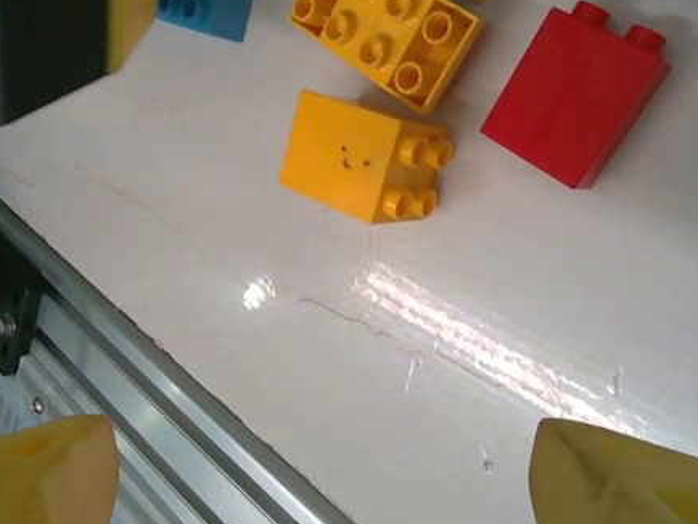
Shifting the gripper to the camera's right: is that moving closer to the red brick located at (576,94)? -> Yes
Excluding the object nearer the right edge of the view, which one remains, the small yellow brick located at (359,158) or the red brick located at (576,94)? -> The small yellow brick
